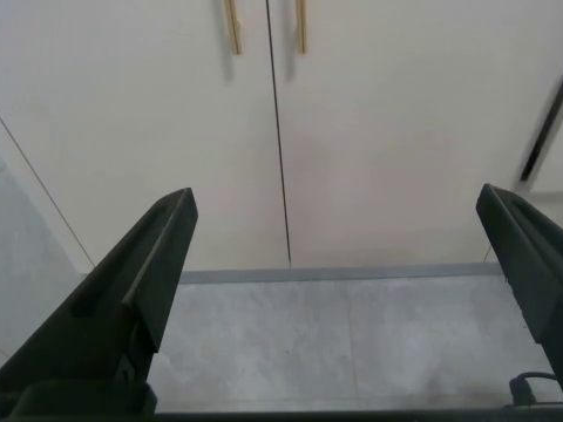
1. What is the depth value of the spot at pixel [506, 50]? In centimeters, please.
48.4 centimeters
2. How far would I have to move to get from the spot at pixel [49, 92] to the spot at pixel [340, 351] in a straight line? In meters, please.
0.673 meters
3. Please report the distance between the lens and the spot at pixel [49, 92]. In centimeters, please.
54.4 centimeters
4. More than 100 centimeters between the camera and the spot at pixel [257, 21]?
no
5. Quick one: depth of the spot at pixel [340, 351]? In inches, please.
30.5 inches
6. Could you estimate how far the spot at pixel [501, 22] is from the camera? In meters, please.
0.461 meters
